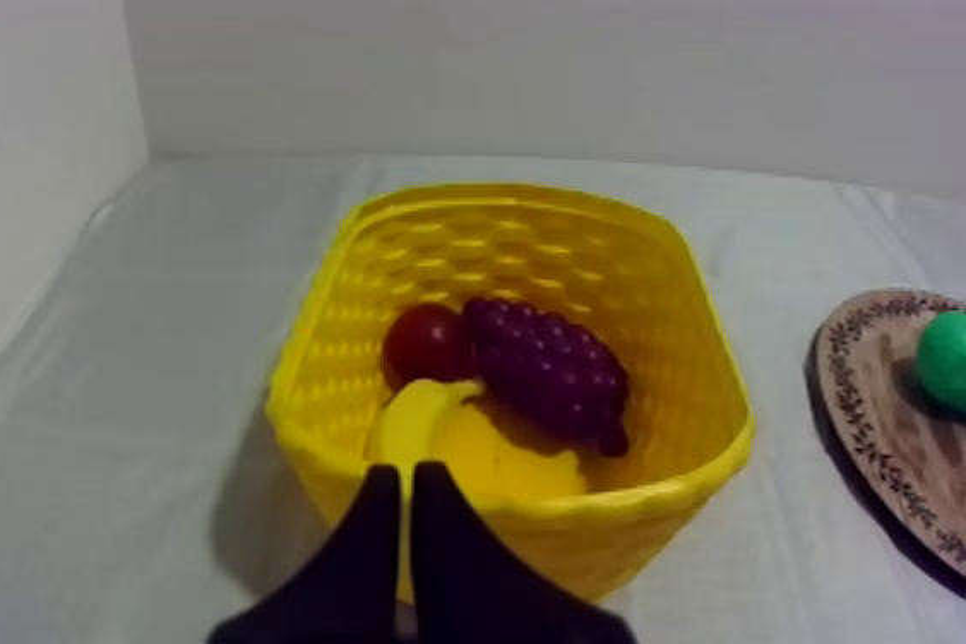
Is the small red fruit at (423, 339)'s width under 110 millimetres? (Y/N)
Y
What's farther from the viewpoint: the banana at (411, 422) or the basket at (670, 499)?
The banana
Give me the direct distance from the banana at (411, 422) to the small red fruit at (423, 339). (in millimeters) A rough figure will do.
56 millimetres
